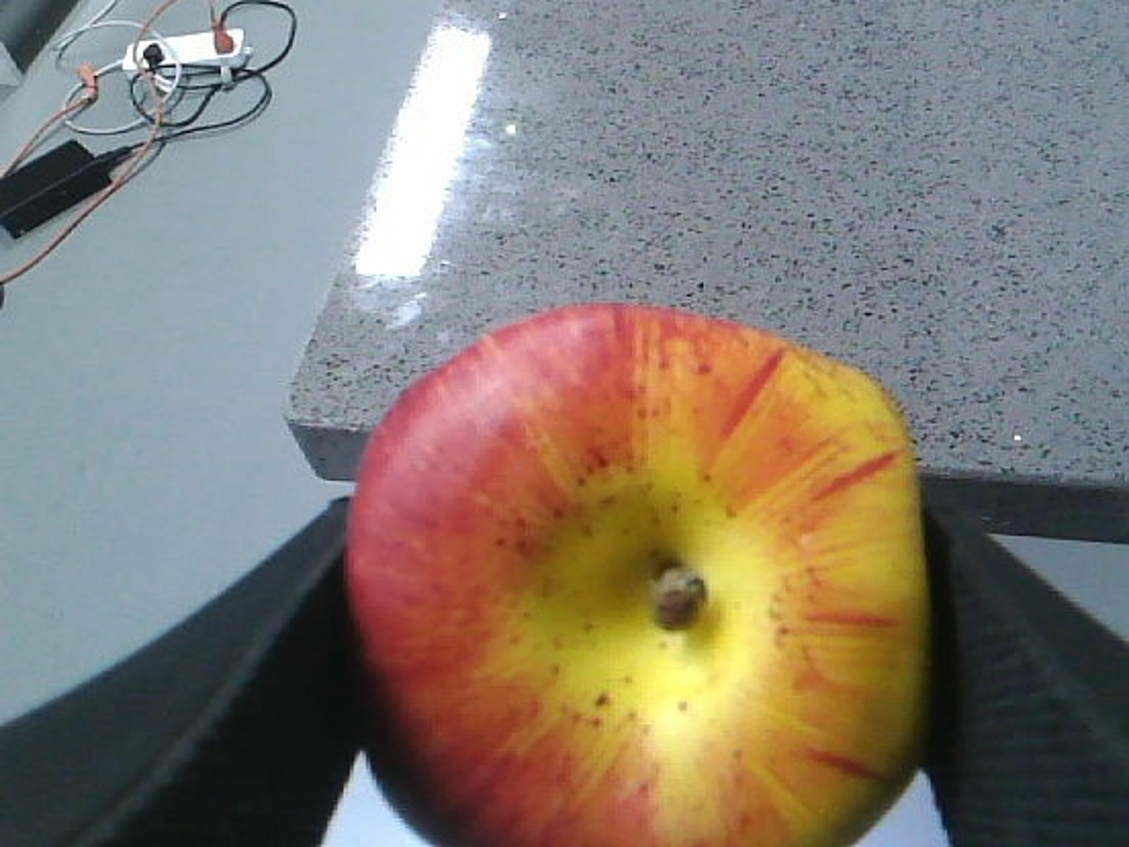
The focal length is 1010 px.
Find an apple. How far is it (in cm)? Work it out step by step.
Location: (639, 565)
Edge pixels: (348, 574), (925, 574)
Size in pixels = 925 − 348 = 577 px
Real size ≈ 5.6 cm
Depth = focal length × real size ÷ size in pixels = 1010 × 5.6 ÷ 577 = 9.8 cm
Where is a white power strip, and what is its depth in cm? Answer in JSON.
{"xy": [193, 50], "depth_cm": 187.1}
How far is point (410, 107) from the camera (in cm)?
46.1
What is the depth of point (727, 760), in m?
0.09
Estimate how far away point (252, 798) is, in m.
0.06
